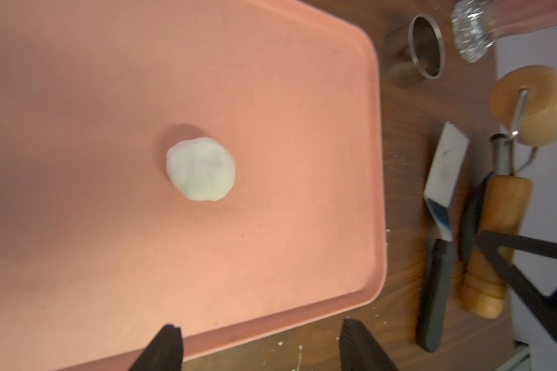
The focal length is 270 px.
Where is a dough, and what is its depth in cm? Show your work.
Pixel: (200, 169)
Edges: (166, 169), (235, 169)
Span in the image = 235 - 166 = 69 px
Actual span: about 4.9 cm
Distance = focal length * actual span / span in the image = 270 * 4.9 / 69 = 19.2 cm
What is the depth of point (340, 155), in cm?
28.4
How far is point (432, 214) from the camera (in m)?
0.347
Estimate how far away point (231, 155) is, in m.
0.222
